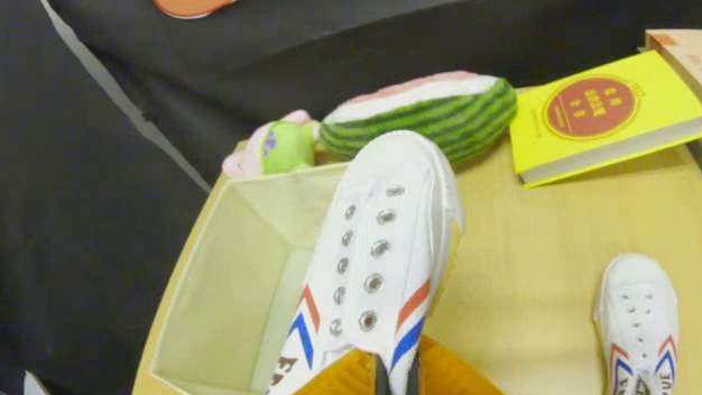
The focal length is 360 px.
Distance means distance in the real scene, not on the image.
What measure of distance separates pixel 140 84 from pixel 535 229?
39.27 inches

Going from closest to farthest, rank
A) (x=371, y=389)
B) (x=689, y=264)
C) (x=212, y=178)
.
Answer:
(x=371, y=389)
(x=689, y=264)
(x=212, y=178)

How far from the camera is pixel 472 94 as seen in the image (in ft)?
1.428

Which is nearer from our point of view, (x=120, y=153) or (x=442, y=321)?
(x=442, y=321)

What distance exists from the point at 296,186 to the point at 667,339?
0.421 m

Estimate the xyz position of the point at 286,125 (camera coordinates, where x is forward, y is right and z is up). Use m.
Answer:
(0.596, -0.111, 0.139)

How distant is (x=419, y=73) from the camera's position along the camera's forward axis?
67.3cm

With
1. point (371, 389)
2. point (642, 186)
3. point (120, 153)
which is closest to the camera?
point (371, 389)

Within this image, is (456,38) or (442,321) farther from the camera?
(456,38)

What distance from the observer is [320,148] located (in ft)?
2.155

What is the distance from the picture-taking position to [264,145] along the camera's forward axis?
23.05 inches

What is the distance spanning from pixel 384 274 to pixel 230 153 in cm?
90.7

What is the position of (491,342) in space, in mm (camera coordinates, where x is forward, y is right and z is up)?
(330, 143, -176)

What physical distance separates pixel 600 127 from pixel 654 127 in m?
0.076

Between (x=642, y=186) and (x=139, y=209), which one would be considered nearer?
(x=642, y=186)

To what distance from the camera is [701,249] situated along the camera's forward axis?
0.877 feet

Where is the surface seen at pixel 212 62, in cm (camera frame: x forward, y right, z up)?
(73.5, -32.8, 35.1)

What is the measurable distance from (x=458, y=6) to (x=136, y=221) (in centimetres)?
98.0

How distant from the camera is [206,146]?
3.164 feet

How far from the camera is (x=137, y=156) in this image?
874mm

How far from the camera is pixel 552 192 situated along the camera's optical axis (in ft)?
1.402

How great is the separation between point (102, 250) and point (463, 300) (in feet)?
2.960

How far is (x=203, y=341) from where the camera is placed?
35.3 cm
